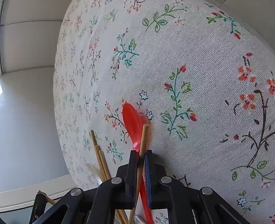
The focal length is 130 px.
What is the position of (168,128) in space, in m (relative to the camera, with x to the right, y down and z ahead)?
(0.025, 0.013, 0.106)

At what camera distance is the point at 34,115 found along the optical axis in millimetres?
625

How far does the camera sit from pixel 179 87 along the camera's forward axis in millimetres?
91

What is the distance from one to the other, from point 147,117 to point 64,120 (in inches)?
16.11

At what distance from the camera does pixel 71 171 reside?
1.501 feet

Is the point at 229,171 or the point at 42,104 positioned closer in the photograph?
the point at 229,171

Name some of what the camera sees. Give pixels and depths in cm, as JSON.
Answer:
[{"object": "red spoon", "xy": [132, 122], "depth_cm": 12.8}, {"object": "chopsticks", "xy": [100, 158], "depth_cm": 21.1}, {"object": "chopstick", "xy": [143, 141], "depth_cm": 12.0}]

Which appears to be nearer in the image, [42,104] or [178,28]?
[178,28]

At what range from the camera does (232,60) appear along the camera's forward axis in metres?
0.060

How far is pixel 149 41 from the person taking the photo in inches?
4.09

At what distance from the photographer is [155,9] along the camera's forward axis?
9.1 cm

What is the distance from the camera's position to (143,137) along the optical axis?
119 mm

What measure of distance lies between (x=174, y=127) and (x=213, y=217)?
7.2 centimetres

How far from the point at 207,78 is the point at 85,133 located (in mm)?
252

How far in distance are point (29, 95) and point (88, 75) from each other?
0.790 m

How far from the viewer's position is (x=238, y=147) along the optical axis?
0.063 m

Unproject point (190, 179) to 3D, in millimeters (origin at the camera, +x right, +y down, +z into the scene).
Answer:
(45, 56, 94)

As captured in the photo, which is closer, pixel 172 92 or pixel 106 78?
pixel 172 92
